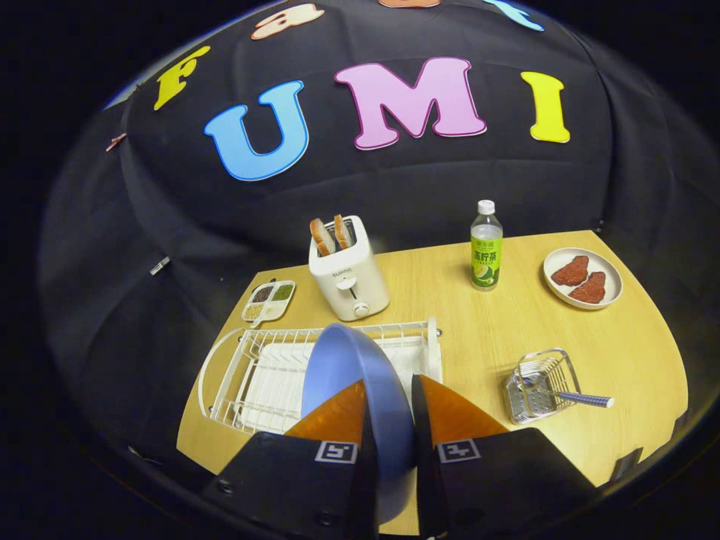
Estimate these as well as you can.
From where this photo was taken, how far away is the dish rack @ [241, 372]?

Close to 18.3 in.

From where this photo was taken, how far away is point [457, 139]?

Close to 20.0 in.

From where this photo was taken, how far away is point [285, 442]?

Close to 2.5 in.

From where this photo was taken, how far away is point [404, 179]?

Close to 23.5 in.

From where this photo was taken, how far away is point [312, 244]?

Close to 20.6 in.

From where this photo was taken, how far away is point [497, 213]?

Close to 24.9 in.

